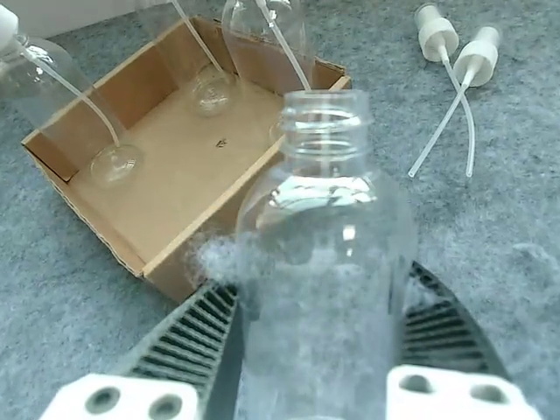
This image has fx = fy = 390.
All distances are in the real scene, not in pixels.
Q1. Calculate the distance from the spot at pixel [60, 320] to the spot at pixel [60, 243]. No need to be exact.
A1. 55 mm

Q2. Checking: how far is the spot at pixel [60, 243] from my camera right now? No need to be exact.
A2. 256 mm

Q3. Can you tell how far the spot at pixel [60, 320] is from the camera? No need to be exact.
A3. 224 mm

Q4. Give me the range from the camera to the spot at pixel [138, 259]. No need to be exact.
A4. 223 mm

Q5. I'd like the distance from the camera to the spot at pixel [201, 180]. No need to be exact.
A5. 255 mm

